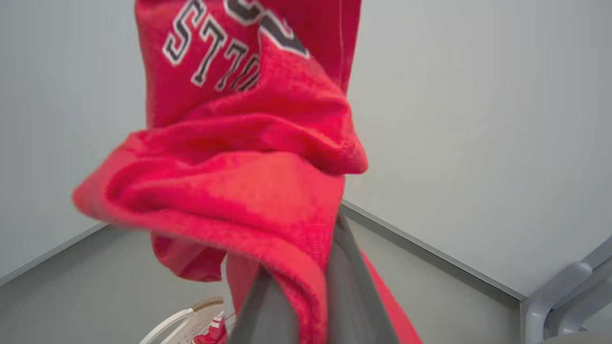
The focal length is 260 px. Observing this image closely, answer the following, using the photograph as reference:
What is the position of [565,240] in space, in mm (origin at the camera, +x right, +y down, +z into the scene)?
(528, 139, 511)

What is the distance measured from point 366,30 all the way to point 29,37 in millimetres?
585

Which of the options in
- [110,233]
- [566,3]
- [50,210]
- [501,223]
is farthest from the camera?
[110,233]

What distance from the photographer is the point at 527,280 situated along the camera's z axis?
1.931 feet

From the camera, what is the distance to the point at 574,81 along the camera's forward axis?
1.325 feet

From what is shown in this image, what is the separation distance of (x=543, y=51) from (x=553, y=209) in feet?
0.998

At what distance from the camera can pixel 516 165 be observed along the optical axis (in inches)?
19.83

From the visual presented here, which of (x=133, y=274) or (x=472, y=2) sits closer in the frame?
(x=472, y=2)

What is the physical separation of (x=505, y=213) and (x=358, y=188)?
0.340m

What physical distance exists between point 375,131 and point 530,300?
1.766ft

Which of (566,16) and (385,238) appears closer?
(566,16)

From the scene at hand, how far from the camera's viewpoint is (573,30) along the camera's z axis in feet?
1.234

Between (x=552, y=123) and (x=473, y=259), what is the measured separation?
362 millimetres

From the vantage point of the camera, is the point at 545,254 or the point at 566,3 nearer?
the point at 566,3

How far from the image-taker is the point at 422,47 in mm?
501

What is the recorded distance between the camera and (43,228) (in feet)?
1.643

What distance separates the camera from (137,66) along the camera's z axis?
516mm

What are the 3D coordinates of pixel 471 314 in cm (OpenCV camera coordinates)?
(41.0, 35.3, 63.6)

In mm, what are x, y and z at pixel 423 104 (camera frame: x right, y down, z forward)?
(248, -142, 547)

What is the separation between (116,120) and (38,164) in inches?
6.10

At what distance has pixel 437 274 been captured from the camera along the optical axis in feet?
2.340

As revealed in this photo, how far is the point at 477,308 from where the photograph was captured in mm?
648

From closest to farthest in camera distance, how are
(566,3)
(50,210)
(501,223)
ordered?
1. (566,3)
2. (50,210)
3. (501,223)
